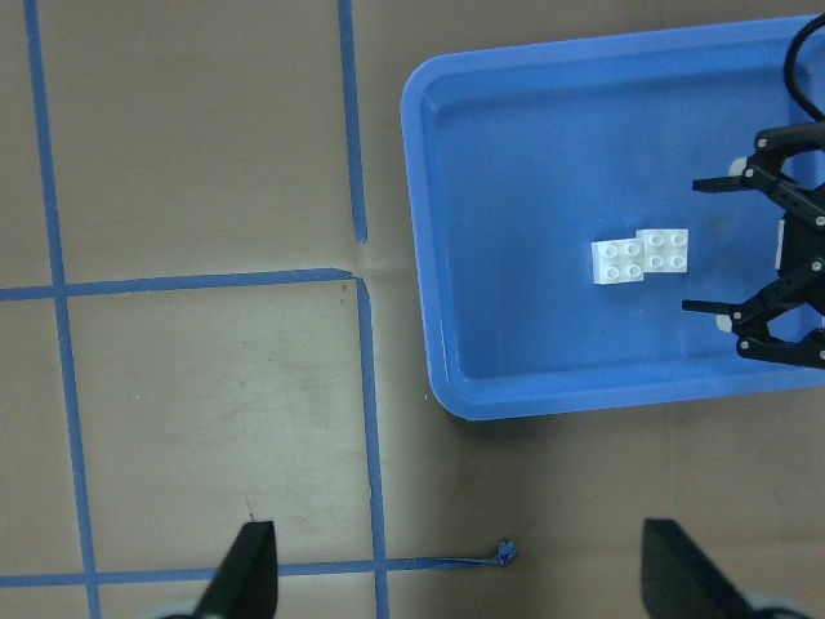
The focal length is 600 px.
Q1. Compute the x-y correction (end-effector frame, no approach) needed to point the gripper at the shallow glossy blue plastic tray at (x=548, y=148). Roughly is fine. Reply in plain English.
A1. The move is 9 cm to the right and 15 cm up.

Q2. What's the approach-axis offset to the shallow glossy blue plastic tray from the fingertips? Roughly is fine. Reply in plain English.
A2. Still 32 cm.

